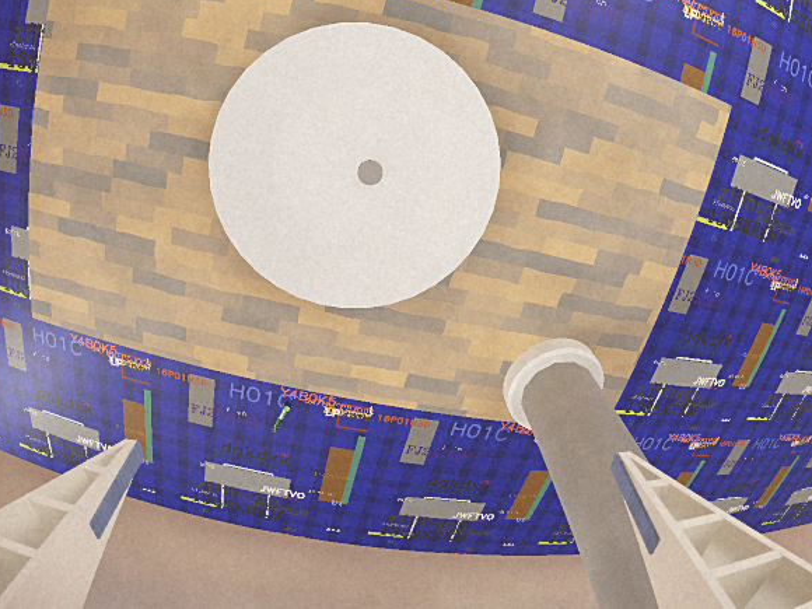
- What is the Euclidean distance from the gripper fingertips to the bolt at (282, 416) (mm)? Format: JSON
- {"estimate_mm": 373}
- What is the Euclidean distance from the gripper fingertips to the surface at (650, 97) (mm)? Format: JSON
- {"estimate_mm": 372}
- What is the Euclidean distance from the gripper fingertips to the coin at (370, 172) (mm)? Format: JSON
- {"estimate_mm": 289}
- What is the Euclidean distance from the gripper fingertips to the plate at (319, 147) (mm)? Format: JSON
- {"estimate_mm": 293}
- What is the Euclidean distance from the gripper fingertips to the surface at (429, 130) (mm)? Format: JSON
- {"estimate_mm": 295}
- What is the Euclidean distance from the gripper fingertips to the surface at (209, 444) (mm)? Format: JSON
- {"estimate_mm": 427}
